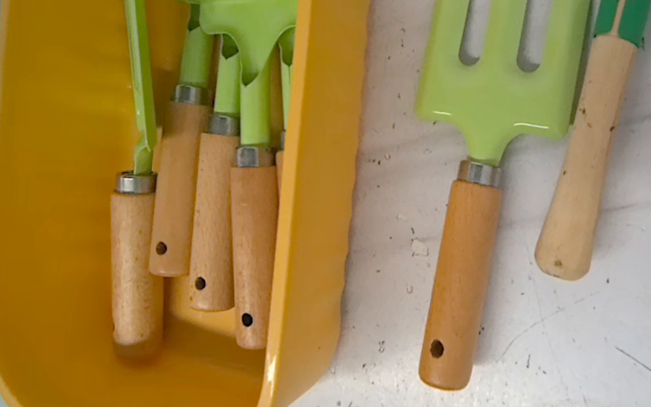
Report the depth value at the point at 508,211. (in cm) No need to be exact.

23cm.

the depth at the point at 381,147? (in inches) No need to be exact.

It's roughly 10in from the lens.

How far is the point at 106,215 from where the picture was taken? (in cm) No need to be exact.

Roughly 33cm from the viewpoint.

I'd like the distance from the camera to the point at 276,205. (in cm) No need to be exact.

The camera is 27cm from the point at 276,205.

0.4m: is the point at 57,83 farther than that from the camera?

No.

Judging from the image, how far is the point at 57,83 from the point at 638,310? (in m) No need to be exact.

They're about 0.28m apart.

